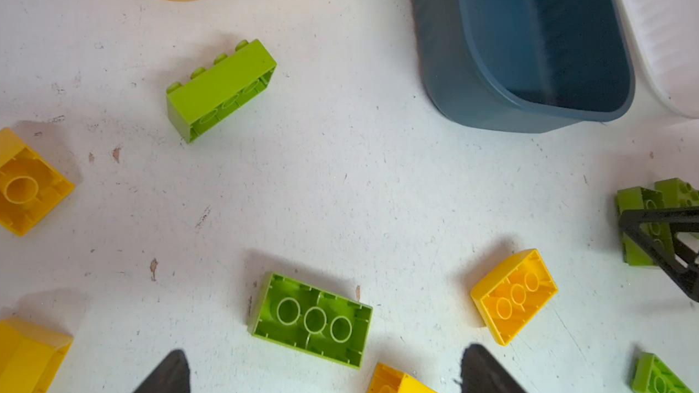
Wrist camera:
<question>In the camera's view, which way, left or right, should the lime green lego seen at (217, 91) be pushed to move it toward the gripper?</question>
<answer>right</answer>
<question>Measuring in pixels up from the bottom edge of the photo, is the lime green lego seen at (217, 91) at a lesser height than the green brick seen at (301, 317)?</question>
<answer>no</answer>
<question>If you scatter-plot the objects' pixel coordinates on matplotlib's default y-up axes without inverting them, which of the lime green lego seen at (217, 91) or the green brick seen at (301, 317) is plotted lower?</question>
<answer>the lime green lego</answer>
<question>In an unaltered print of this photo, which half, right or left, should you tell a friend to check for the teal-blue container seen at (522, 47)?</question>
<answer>right</answer>
